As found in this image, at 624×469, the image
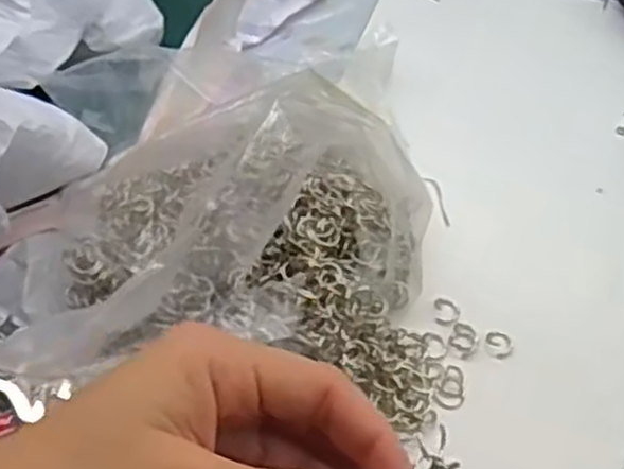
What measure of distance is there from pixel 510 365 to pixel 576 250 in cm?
7.6

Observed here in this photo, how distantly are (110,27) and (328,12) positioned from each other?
0.437 ft

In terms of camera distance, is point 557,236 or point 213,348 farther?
point 557,236

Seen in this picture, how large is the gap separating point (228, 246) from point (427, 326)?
0.097 metres

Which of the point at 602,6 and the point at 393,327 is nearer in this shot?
the point at 393,327

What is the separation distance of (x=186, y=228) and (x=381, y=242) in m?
0.088

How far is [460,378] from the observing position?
0.361 meters

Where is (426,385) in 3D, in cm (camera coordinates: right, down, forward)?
(5.0, 6.5, 35.7)

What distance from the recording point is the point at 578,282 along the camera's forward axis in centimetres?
39.0

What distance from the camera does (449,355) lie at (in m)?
0.367

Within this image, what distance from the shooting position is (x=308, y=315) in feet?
1.148

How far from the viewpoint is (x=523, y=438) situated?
34.5 centimetres

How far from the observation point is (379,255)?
0.371 m

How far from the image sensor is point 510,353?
0.368m

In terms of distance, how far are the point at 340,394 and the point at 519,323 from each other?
0.162m

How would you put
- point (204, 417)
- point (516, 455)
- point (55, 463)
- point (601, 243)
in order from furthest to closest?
point (601, 243)
point (516, 455)
point (204, 417)
point (55, 463)

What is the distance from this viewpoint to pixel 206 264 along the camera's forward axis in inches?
14.61

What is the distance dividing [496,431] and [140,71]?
25.6 cm

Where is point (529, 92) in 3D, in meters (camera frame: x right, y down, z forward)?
(0.127, -0.083, 0.470)

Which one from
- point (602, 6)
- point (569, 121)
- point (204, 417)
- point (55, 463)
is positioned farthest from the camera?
point (602, 6)

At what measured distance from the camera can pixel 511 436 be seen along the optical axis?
34.6 cm

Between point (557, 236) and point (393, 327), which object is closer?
point (393, 327)

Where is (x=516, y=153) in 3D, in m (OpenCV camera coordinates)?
(0.112, -0.044, 0.442)
